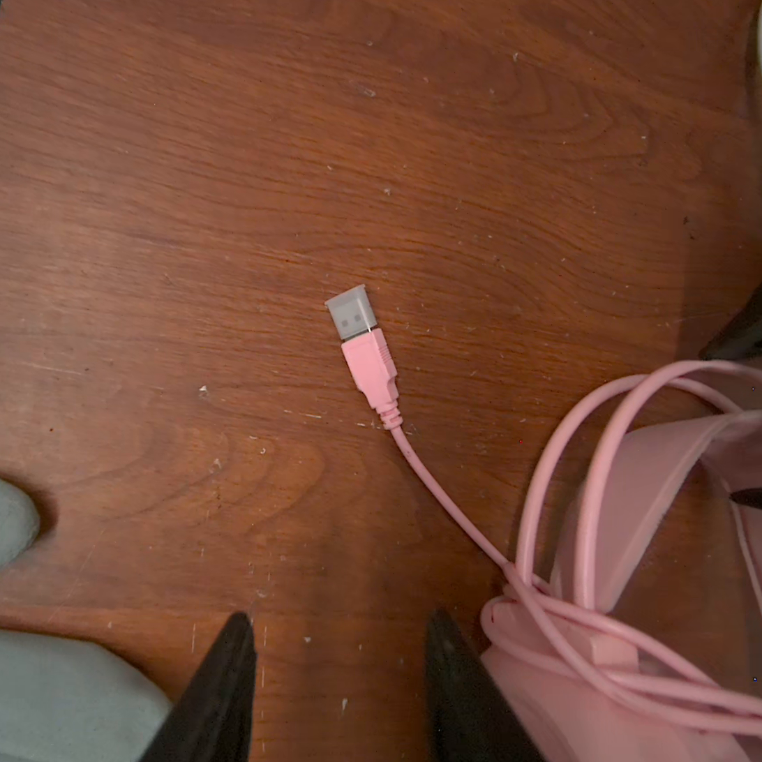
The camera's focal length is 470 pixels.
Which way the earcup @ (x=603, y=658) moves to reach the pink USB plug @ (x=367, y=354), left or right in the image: left.
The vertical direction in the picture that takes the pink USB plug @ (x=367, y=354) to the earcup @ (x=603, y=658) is down.
